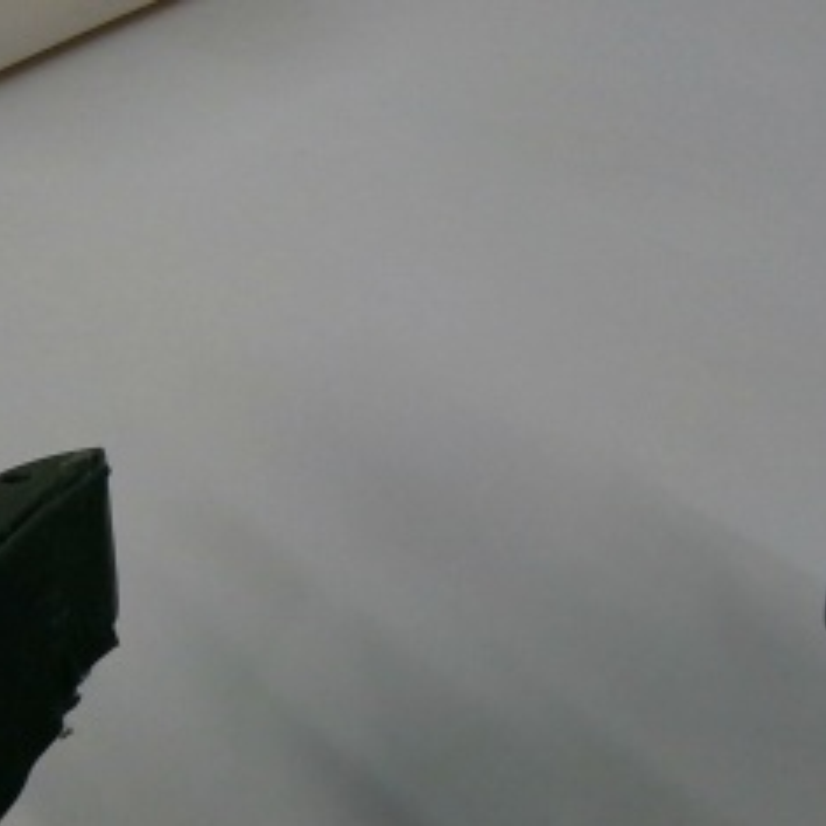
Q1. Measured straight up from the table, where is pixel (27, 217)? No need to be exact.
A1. Around 0 millimeters

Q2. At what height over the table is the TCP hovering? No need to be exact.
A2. Around 42 millimeters

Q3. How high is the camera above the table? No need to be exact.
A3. Around 133 millimeters

